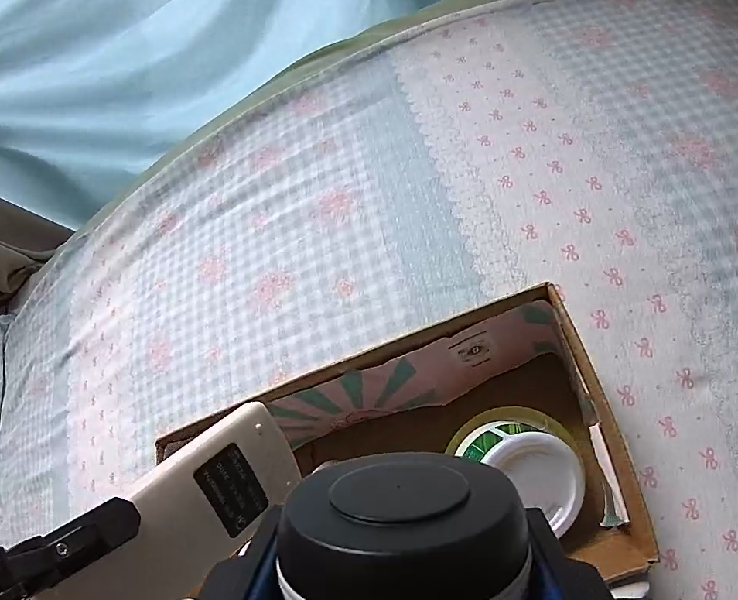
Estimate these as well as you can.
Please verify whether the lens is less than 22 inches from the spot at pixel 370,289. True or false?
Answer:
true
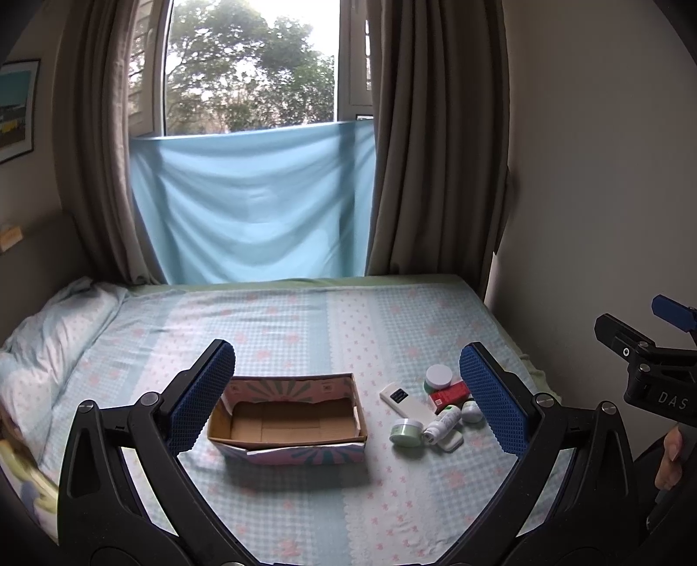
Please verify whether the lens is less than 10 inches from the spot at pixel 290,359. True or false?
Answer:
false
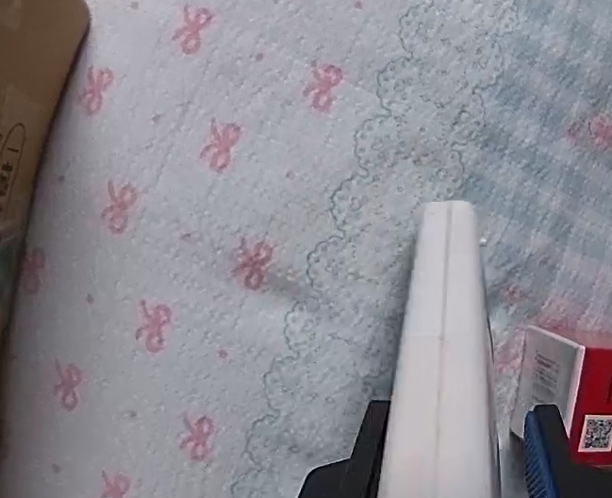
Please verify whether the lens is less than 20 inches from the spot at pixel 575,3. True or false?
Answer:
true
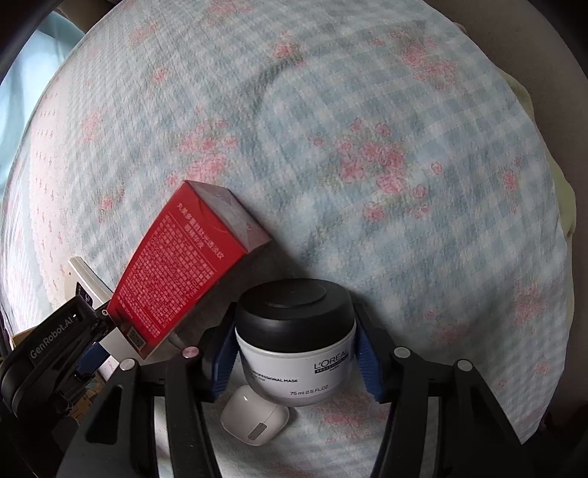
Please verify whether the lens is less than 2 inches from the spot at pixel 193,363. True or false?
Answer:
false
